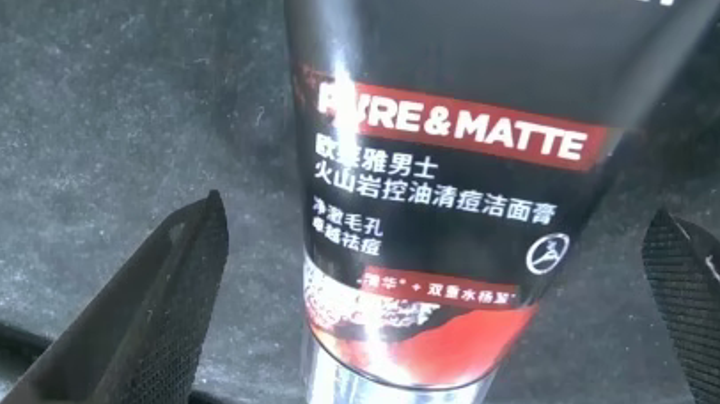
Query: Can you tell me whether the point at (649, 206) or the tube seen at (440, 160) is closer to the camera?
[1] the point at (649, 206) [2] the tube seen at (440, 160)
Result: [2]
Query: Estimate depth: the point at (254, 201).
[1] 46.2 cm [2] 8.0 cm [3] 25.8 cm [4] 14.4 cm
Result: [4]
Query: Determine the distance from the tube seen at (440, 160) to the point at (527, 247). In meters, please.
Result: 0.023 m
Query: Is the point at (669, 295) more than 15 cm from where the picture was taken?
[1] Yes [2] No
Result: [2]
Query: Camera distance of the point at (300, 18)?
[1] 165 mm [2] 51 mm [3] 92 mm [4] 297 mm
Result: [3]
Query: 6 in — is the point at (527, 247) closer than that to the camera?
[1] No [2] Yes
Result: [2]
